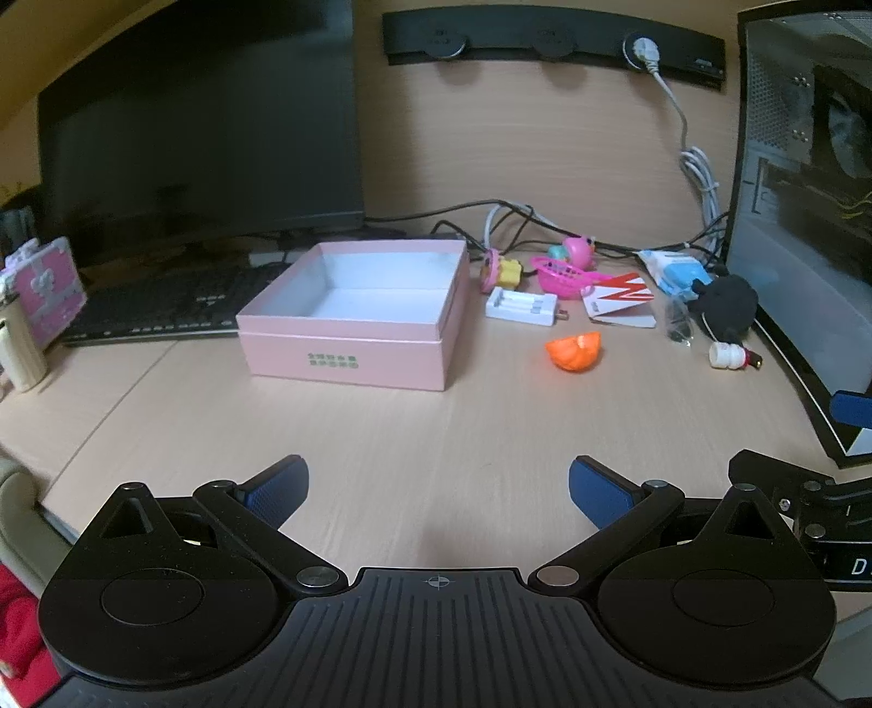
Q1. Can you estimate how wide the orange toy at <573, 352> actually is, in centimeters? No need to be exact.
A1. Looks like 3 centimeters.

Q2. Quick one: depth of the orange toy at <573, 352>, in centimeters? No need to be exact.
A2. 36 centimeters, roughly.

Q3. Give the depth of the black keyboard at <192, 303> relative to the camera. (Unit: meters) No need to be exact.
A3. It's 0.48 meters away.

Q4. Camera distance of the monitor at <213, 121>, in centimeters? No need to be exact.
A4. 44 centimeters, roughly.

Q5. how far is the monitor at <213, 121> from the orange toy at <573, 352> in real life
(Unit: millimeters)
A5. Close to 547 millimeters.

